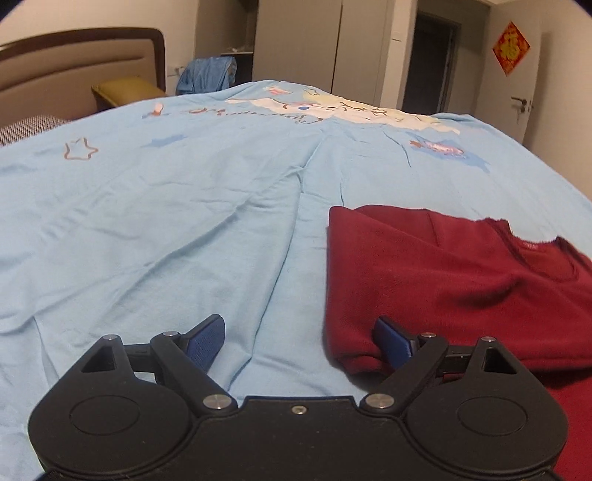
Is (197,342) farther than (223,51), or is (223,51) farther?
(223,51)

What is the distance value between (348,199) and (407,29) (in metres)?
2.804

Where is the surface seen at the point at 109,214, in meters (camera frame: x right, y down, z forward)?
(-0.191, -0.037, 0.226)

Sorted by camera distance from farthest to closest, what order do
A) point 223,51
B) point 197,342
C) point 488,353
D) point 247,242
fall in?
1. point 223,51
2. point 247,242
3. point 197,342
4. point 488,353

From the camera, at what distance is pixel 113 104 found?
1.095m

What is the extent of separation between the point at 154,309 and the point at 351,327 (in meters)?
0.115

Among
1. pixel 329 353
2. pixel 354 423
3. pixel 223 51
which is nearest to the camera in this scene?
pixel 354 423

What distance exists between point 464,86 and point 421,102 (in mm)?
839

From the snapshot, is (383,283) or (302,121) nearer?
(383,283)

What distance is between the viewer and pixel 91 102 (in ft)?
3.439

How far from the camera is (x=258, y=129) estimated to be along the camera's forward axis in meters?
0.558

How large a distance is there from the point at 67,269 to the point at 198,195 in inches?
5.99

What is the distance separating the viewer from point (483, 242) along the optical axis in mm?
247

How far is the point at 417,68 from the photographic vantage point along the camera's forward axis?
3301mm

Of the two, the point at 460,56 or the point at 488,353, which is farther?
the point at 460,56

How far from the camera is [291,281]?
194 millimetres

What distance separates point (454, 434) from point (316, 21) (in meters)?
3.042

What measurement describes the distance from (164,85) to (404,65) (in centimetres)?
220.1

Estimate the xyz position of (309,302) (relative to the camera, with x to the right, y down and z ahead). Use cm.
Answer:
(0.5, 3.3, 17.9)

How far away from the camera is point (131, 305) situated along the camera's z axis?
0.140m

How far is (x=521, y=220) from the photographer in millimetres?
345

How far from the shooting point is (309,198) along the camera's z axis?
303 millimetres

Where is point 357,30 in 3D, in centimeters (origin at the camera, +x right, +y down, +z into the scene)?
(53.7, -214.9, 201.5)
